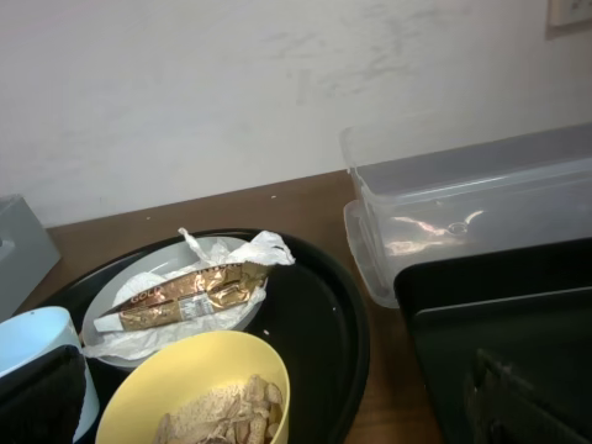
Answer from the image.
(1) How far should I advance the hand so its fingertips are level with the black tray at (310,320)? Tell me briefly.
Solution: 20.6 cm from the fingertips.
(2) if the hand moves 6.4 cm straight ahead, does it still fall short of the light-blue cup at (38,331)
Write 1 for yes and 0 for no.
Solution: 1
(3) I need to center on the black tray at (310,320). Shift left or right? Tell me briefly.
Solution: Confirmed: right.
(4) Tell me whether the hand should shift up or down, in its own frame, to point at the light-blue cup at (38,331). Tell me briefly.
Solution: Go down.
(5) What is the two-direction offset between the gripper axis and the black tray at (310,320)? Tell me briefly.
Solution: Go 3.1 cm to the right and 14.9 cm down.
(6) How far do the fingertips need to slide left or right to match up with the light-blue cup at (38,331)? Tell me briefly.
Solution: Just about 17.3 cm to the left.
